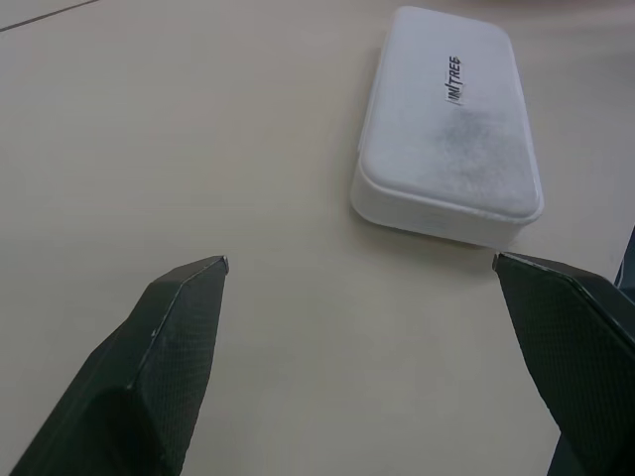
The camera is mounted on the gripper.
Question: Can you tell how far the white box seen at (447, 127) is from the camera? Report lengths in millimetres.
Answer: About 190 millimetres from the camera.

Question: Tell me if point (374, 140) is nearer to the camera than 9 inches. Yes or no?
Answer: yes

